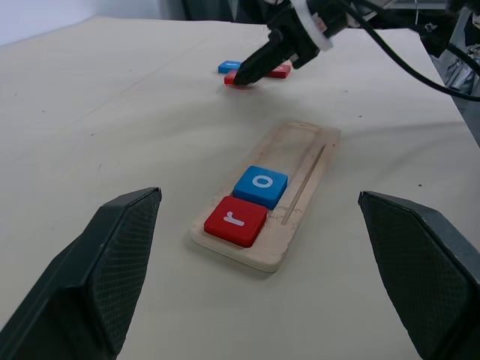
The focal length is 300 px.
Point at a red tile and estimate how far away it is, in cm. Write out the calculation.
Pixel: (235, 221)
Edges: (213, 210), (260, 229)
Size in the image = sqrt((260 - 213)**2 + (229 - 210)**2) = 51 px
Actual size ~ 3.4 cm
Depth = focal length * actual size / size in the image = 300 * 3.4 / 51 = 20.0 cm
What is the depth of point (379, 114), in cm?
34.4
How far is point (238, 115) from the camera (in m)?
0.349
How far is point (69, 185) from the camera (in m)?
0.257
